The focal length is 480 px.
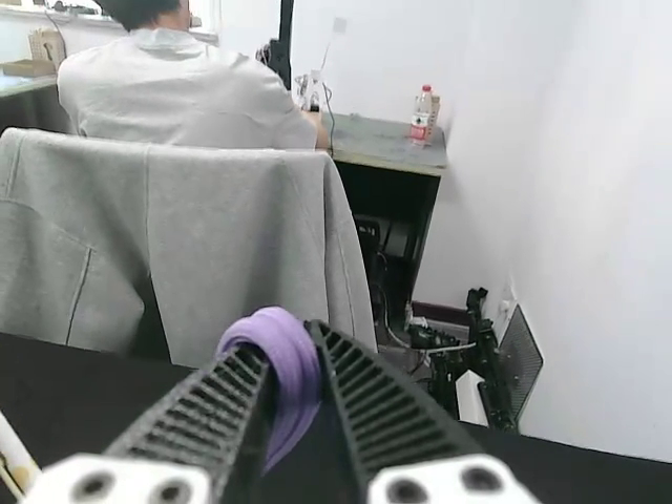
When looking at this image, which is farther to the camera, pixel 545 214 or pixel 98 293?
pixel 545 214

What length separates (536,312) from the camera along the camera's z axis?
1.319m

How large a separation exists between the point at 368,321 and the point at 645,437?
49.3 cm

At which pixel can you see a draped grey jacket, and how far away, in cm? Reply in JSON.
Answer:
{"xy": [180, 242], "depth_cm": 70.9}

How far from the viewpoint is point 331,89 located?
2.116 meters

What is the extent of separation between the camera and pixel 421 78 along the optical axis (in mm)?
1987

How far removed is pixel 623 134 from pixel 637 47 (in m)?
0.198

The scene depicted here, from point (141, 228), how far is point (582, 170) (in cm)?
106.4

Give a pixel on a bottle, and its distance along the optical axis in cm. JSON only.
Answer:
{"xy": [422, 110], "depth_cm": 185.2}

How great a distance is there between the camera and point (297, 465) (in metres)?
0.494

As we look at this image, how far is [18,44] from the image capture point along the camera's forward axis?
248.5 centimetres

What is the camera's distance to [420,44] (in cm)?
193.2

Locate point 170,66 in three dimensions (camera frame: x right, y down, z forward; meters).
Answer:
(-0.290, -0.327, 0.863)

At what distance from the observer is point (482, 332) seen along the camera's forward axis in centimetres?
160.8

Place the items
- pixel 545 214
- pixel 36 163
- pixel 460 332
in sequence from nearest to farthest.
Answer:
pixel 36 163
pixel 545 214
pixel 460 332

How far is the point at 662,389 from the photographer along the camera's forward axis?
764mm

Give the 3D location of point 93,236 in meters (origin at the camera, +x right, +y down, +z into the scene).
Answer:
(-0.355, -0.015, 0.715)

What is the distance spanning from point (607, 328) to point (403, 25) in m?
1.456

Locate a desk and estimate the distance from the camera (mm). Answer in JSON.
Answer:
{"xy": [389, 142], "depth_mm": 1860}

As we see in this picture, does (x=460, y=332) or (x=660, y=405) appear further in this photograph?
(x=460, y=332)
